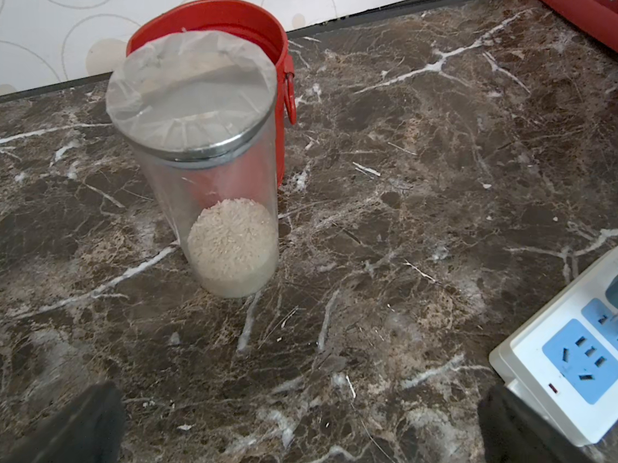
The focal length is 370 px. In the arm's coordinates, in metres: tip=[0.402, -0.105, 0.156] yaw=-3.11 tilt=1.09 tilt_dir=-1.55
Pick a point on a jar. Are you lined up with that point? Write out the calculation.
Jar: at (190, 98)
Going straight down, the gripper lands at: (294, 446)
Error right in the picture ≈ -0.043 m
Error up in the picture ≈ 0.100 m
Picture right, in the arm's axes = (cos(yaw), sin(yaw)) = (cos(-3.11), sin(-3.11)) = (-1.000, -0.032)
Picture up, in the arm's axes = (-sin(yaw), cos(yaw)) = (0.032, -1.000)
Move = error right * picture right + error up * picture up = -0.043 * (-1.000, -0.032) + 0.100 * (0.032, -1.000) = (0.046, -0.099) m
Goal = tip + move = (0.402, -0.105) + (0.046, -0.099) = (0.448, -0.204) m
Distance to move = sqrt(0.046^2 + (-0.099)^2) = 0.109 m
Lined up (within 0.02 m)? 0.109 >= 0.02, so no
